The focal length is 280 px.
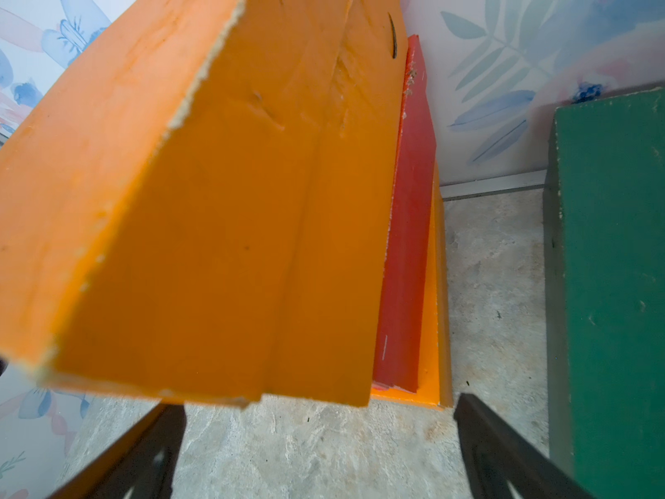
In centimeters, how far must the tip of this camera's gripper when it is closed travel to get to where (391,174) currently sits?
12.2

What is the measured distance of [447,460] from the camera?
292 mm

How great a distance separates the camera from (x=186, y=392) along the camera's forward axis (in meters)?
0.06

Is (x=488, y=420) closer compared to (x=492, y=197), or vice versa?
(x=488, y=420)

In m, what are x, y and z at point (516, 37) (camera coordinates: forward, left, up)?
(0.271, -0.177, 0.190)

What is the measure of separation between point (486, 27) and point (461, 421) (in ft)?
1.06

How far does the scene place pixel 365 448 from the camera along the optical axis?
33.1 cm

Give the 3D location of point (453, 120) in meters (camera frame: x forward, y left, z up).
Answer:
(0.356, -0.152, 0.152)

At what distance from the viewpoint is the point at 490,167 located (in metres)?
0.41

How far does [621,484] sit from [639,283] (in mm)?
115

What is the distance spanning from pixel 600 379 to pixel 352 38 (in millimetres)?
241

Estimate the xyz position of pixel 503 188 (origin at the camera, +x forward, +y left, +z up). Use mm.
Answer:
(393, -237, 78)

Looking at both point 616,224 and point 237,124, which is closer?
point 237,124

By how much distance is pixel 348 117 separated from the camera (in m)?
0.13

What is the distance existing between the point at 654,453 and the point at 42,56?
72.5cm

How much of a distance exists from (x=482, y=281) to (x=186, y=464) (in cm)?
50.6

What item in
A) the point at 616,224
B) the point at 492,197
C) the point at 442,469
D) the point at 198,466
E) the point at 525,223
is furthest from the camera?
the point at 198,466

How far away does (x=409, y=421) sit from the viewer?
0.32 meters

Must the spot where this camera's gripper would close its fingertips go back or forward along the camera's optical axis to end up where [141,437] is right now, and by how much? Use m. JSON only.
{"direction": "back", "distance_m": 0.023}

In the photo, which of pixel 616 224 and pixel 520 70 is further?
pixel 520 70

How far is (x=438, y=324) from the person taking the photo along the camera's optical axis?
0.25 meters

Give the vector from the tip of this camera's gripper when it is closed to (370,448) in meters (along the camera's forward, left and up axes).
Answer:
(0.234, -0.046, -0.168)

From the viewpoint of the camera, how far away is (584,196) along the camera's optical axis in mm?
229

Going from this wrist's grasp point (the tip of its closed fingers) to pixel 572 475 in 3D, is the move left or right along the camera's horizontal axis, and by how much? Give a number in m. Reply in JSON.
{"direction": "right", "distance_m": 0.147}

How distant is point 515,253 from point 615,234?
0.461 ft

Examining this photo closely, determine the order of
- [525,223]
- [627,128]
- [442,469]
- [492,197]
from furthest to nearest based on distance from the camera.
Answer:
[492,197] > [525,223] > [442,469] > [627,128]

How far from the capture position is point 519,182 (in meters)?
0.39
